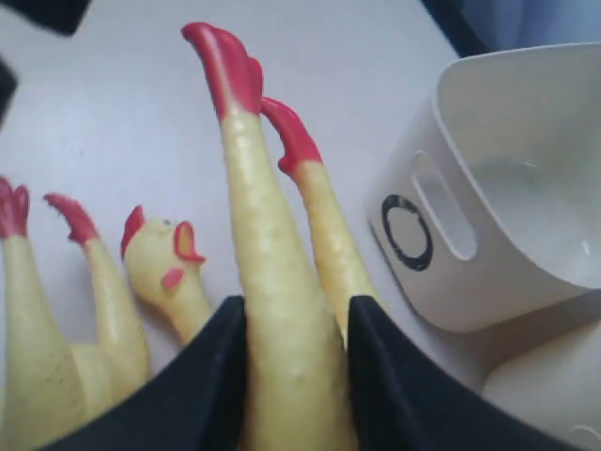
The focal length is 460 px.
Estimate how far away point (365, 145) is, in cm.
48.0
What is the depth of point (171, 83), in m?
0.459
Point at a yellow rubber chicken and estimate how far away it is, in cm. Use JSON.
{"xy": [161, 260], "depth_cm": 31.6}
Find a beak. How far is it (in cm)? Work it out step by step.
Position in the image: (184, 244)
Opposite edges: (178, 224), (192, 261)
Size in the image = √((192 − 178)² + (261 − 224)²) = 40 px
Actual size ≈ 2.9 cm
Depth = focal length × actual size / size in the image = 460 × 2.9 / 40 = 33.4 cm
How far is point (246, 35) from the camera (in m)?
0.522
